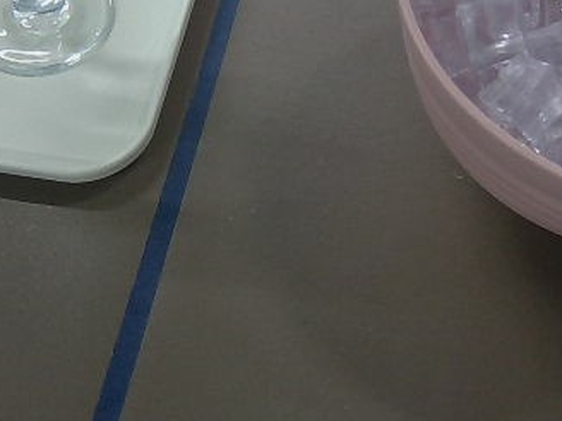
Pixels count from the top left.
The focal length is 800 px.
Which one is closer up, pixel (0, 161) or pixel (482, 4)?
pixel (482, 4)

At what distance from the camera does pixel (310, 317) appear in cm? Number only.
32.3

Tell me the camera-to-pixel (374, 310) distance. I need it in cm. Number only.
32.3

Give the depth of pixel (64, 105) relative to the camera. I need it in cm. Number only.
37.2

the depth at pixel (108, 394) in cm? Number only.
31.1

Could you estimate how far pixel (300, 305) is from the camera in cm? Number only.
32.5

